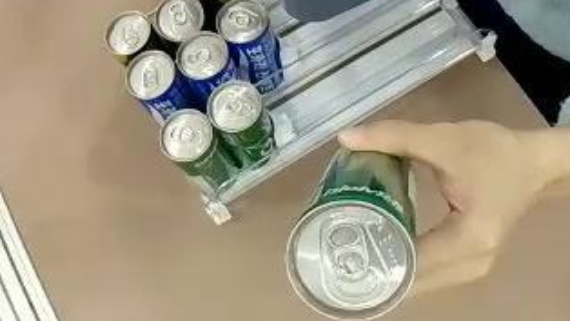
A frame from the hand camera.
[request] Judging by the image, how wide do you think the green can at (238, 115) is?
[reply] approximately 1.9 inches
